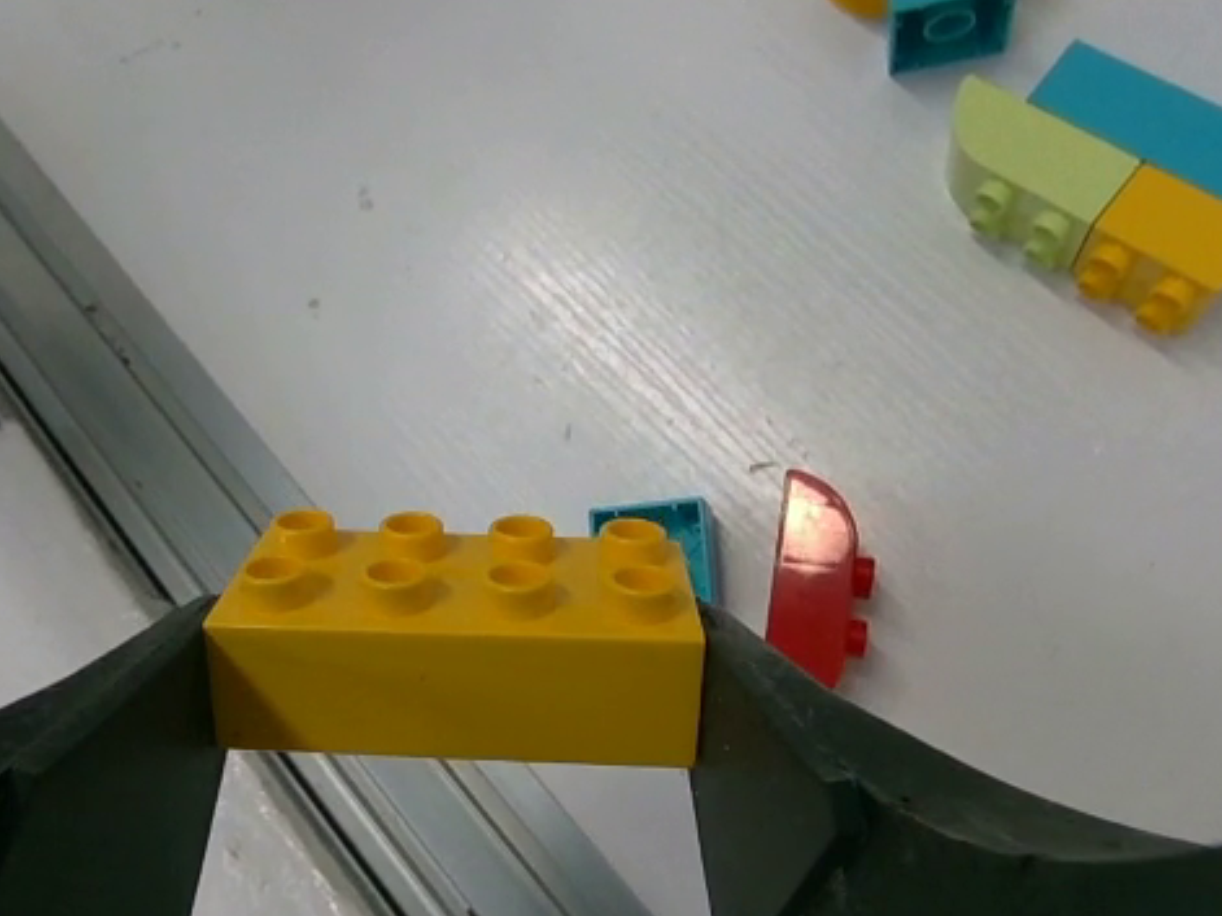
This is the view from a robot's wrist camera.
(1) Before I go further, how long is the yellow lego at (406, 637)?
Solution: 6.2 cm
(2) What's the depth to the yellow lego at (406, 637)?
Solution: 12.6 cm
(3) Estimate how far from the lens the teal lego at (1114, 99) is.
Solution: 24.5 cm
